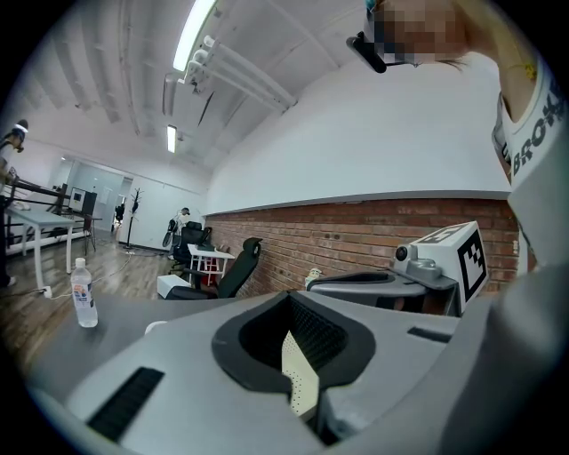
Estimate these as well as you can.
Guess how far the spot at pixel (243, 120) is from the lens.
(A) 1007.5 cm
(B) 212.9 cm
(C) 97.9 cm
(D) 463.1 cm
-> B
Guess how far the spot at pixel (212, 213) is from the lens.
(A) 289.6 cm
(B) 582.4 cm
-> A
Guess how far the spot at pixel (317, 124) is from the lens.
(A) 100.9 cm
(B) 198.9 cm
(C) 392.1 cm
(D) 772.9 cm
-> A
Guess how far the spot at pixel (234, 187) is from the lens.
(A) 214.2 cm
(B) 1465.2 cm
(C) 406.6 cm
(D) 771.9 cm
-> A
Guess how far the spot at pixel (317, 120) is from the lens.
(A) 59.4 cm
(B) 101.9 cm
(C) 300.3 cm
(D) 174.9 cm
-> B
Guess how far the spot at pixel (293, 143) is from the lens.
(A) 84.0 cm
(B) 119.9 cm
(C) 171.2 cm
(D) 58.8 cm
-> B
